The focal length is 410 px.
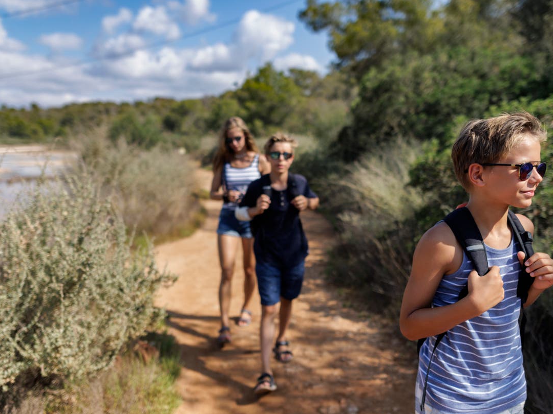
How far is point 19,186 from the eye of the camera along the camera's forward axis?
4.12 m

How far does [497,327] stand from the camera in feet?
4.79

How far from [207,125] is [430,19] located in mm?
15829

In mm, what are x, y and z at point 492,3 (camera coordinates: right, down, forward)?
(7838, -7382, 15197)

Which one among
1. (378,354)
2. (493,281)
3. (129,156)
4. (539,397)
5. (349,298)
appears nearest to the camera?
(493,281)

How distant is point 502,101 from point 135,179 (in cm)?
694

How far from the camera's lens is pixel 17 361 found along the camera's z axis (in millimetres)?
2458

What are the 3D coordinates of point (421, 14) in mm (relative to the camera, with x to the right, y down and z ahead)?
(4996, -6625, 14430)

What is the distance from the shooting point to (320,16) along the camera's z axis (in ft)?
56.4

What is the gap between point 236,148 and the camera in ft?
12.5

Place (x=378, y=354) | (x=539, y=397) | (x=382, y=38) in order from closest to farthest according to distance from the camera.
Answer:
1. (x=539, y=397)
2. (x=378, y=354)
3. (x=382, y=38)

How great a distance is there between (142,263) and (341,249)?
141 inches

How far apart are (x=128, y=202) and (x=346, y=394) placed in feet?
18.1

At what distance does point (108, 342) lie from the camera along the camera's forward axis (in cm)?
292

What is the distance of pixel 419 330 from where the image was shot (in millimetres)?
1422

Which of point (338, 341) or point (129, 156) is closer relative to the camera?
point (338, 341)

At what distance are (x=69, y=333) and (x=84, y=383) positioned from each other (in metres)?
0.43

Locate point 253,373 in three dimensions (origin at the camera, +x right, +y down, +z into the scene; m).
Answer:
(-0.20, 1.39, 3.42)

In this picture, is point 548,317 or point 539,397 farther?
point 548,317

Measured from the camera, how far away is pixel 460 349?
1.45 meters

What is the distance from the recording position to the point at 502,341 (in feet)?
4.84
